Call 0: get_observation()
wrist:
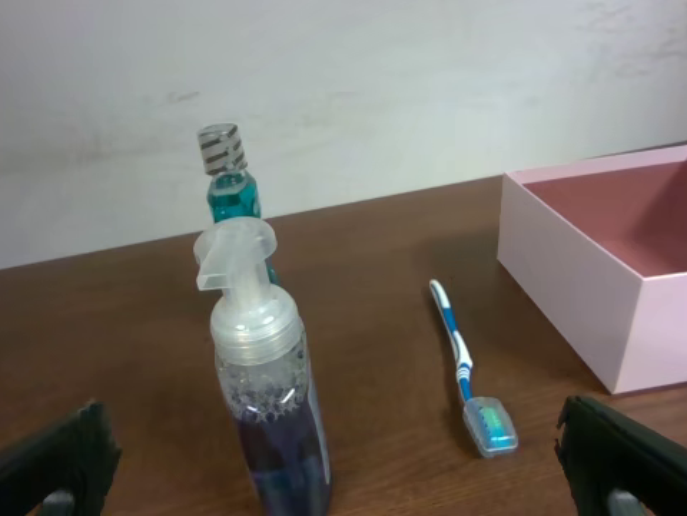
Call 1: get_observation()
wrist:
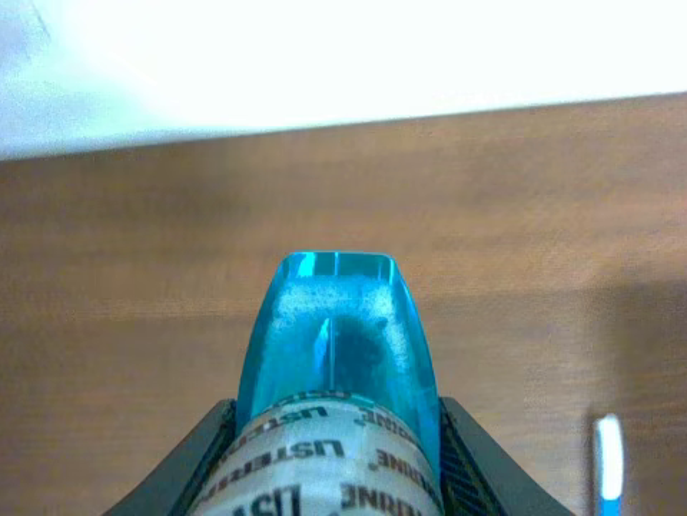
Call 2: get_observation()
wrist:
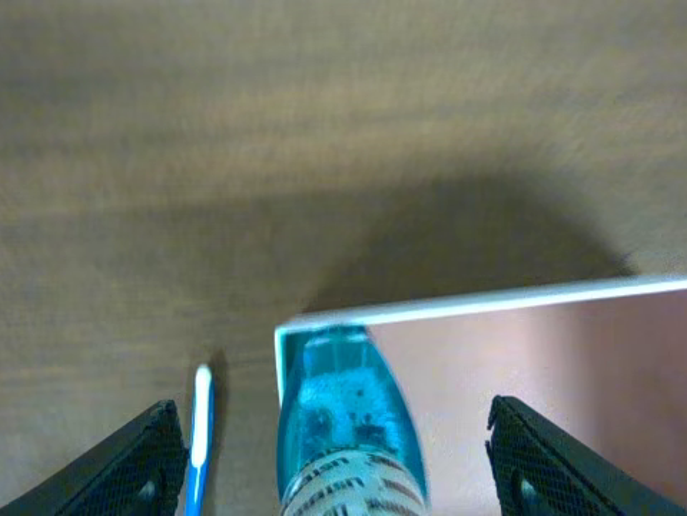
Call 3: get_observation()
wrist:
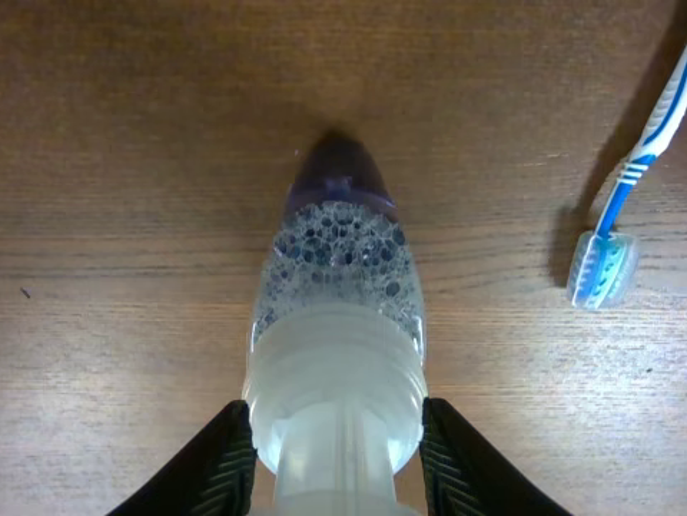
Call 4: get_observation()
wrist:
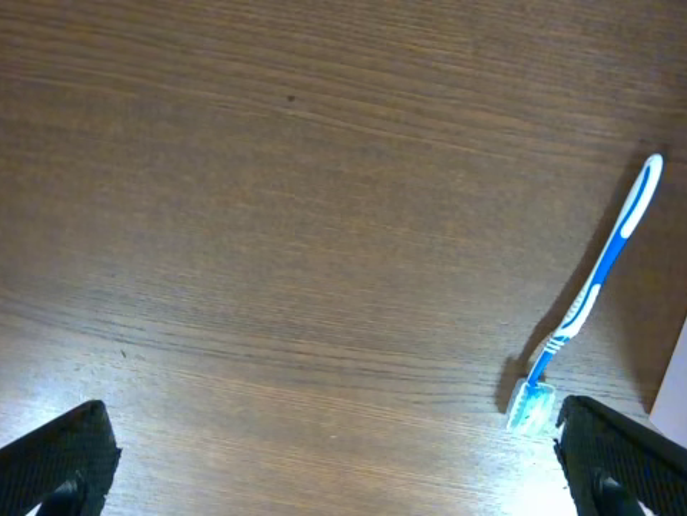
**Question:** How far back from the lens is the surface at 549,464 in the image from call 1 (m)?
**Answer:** 0.312 m

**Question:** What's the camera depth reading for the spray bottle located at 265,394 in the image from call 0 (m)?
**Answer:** 0.191 m

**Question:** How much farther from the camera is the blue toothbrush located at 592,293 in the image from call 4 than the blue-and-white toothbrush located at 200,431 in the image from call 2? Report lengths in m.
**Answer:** 0.044 m

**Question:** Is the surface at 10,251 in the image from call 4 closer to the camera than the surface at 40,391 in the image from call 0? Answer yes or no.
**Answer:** yes

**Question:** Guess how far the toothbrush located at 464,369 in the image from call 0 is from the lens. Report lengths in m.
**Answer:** 0.337 m

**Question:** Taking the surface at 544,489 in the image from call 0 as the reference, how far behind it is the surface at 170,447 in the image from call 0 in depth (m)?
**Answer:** 0.054 m

